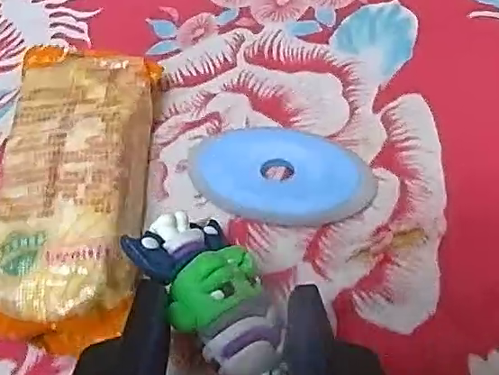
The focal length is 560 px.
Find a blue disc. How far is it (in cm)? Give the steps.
Pixel: (276, 176)
Opposite edges: (191, 159), (374, 194)
Span in the image = √((374 − 191)² + (194 − 159)²) = 186 px
Actual span ≈ 5.4 cm
Distance = focal length × actual span / span in the image = 560 × 5.4 / 186 = 16.3 cm
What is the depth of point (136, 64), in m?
0.173
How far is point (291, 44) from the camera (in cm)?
18.4
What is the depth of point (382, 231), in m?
0.141
